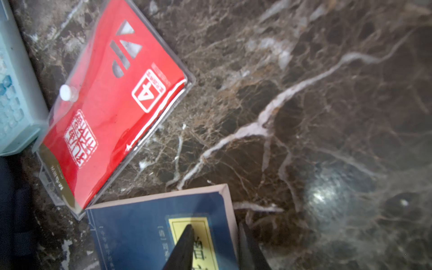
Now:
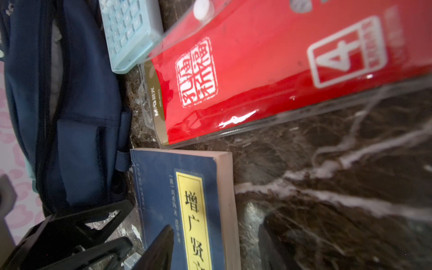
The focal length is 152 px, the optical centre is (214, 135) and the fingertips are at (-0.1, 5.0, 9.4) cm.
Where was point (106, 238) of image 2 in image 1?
out of view
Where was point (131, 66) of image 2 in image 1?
[21, 148]
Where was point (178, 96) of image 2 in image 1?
[73, 161]
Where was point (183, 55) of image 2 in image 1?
[67, 128]
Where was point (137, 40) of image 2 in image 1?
[21, 129]
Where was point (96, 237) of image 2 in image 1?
out of view
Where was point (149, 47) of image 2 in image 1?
[36, 132]
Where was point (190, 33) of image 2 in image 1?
[65, 111]
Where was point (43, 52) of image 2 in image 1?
out of view
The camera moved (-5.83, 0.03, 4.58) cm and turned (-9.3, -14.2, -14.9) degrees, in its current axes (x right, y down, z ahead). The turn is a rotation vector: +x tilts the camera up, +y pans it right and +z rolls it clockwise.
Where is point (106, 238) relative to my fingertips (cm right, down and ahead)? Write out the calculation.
In image 1: out of view, so can't triangulate
Depth ≈ 19.5 cm
Right of the camera ≈ -14.0 cm
Down from the camera ≈ 12.4 cm
Offset = (right, down, depth) − fingertips = (-14.0, 12.4, 19.5) − (-0.1, 5.0, 9.4) = (-13.9, 7.4, 10.1) cm
If I closed now, would that point be between the fingertips? no
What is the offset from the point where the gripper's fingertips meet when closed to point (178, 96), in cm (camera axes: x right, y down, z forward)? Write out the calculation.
In image 1: (73, 161)
Lens distortion: small
With the camera's turn undone = (73, 161) rotated by (9.3, 14.2, 14.9) degrees = (132, 107)
Disparity in x = 132 − 178 = -46 px
Pixels from centre = 132 − 214 = -82 px
Depth = (focal length × move right − pixels from centre × move ahead) ÷ disparity = (152 × (-5.83) − (-82) × 4.58) ÷ (-46) = (-886.16 − (-375.56)) ÷ (-46) = -510.6 ÷ (-46) = 11.1 cm
Right of the camera ≈ -2.6 cm
Down from the camera ≈ -2.6 cm
Offset = (right, down, depth) − fingertips = (-2.6, -2.6, 11.1) − (-0.1, 5.0, 9.4) = (-2.5, -7.6, 1.7) cm
If I closed now, would that point be between the fingertips? no
